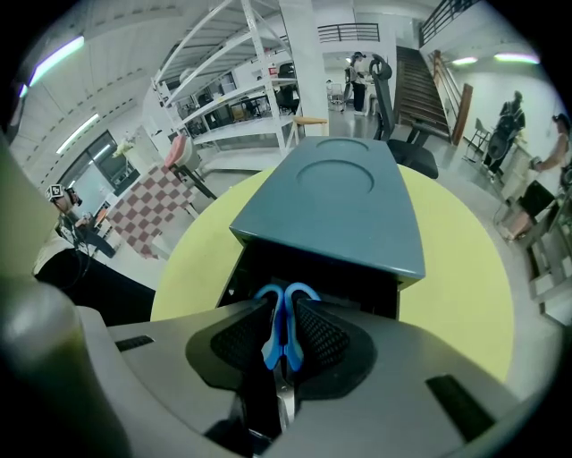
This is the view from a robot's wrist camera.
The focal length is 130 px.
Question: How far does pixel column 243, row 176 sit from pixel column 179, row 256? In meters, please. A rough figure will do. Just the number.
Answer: 1.8

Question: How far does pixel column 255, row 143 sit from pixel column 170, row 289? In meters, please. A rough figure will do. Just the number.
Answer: 2.6

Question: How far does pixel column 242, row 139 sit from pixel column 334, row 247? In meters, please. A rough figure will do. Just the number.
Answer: 3.2

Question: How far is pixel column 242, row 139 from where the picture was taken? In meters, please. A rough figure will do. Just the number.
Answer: 2.4

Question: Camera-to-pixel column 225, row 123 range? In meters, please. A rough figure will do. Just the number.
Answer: 3.2

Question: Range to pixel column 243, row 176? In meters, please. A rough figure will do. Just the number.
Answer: 1.8

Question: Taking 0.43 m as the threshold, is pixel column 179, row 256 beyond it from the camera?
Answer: No.

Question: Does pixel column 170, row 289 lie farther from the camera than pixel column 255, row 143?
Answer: No.

